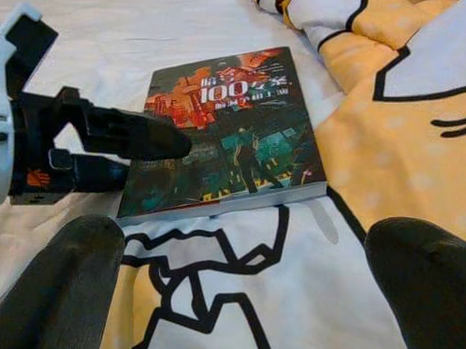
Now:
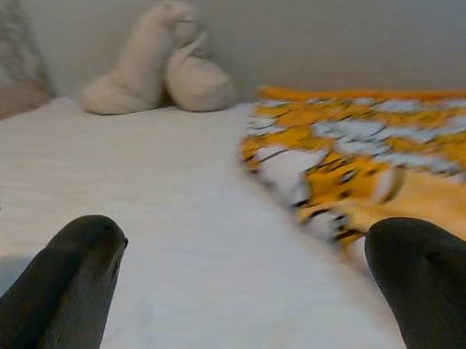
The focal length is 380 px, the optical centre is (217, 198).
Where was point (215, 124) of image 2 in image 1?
out of view
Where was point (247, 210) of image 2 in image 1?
out of view
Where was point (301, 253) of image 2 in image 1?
[251, 26]
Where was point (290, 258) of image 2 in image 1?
[239, 32]
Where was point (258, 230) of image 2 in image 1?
[217, 14]
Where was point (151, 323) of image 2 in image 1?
[109, 90]
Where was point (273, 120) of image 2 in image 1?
out of view
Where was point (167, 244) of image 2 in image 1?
[133, 36]
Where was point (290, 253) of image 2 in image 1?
[240, 28]
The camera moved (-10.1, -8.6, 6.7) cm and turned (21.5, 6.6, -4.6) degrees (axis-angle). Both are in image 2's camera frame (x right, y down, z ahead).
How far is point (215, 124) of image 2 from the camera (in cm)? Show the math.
In image 1: out of view, so can't triangulate
Estimated depth ~ 94.6 cm
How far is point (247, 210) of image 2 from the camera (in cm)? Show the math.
In image 1: out of view, so can't triangulate
Estimated depth ~ 53.6 cm
